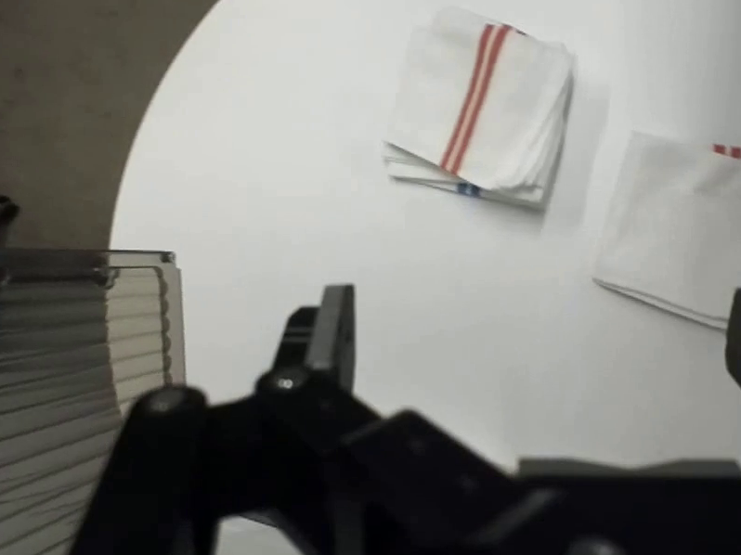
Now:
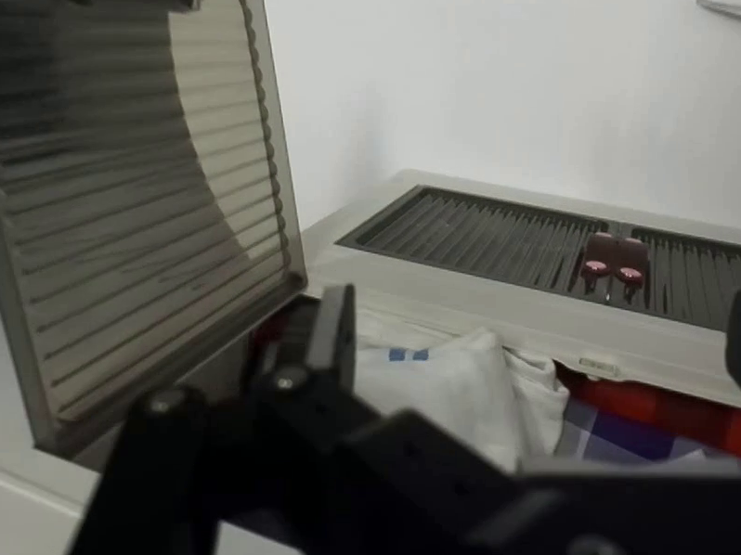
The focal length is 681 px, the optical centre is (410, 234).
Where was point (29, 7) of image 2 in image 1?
out of view
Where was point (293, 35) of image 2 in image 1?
[226, 282]
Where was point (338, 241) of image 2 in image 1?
hidden
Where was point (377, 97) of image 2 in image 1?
hidden
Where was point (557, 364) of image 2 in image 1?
out of view
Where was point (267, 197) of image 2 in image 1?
hidden
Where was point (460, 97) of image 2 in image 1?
[380, 351]
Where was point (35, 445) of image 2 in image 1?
out of view
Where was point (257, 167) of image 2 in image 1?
hidden
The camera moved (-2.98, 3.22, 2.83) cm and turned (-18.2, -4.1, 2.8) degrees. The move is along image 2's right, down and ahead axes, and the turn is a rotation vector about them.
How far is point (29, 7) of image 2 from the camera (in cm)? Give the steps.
Same point in image 1: out of view, so can't triangulate
Estimated depth: about 26.1 cm
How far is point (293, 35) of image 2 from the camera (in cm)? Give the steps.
Same point in image 1: (226, 282)
Lens distortion: small
Corrected for the turn = (226, 282) rotated by (18.2, 4.1, -2.8) degrees = (271, 71)
Shift in y = 71 - 35 = 36 px
Pixels from centre = 71 - 234 = -163 px
Depth = (focal length * move down - pixels from centre * move ahead) / shift = (681 * 3.22 - (-163) * 2.83) / 36 = (2192.82 - (-461.29)) / 36 = 2654.11 / 36 = 73.7 cm
